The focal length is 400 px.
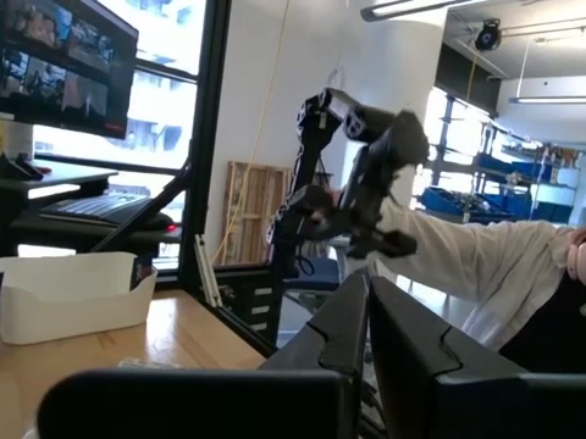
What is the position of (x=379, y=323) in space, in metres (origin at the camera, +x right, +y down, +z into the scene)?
(0.019, 0.023, 0.087)

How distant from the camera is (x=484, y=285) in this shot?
639 millimetres

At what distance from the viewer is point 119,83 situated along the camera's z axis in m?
1.297

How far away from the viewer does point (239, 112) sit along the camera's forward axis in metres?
3.391

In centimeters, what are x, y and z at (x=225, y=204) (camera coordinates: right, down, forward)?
(-58.5, -13.3, 355.2)

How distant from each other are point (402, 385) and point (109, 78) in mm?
1385

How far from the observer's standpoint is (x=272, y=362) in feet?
0.198

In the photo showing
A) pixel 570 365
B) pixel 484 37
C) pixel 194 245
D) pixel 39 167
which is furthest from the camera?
pixel 484 37

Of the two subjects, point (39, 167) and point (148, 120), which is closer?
point (39, 167)

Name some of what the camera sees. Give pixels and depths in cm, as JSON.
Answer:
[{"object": "person", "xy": [569, 281], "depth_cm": 56.3}]

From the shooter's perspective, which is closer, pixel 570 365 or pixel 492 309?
pixel 570 365

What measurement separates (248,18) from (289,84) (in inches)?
23.08

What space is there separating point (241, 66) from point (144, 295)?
9.790 feet

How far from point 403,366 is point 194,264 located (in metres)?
0.768

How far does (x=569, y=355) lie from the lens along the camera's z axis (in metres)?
0.542

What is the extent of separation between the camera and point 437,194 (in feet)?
11.537

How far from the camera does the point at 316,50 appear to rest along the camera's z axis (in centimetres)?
328.1

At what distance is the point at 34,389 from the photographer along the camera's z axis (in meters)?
0.449
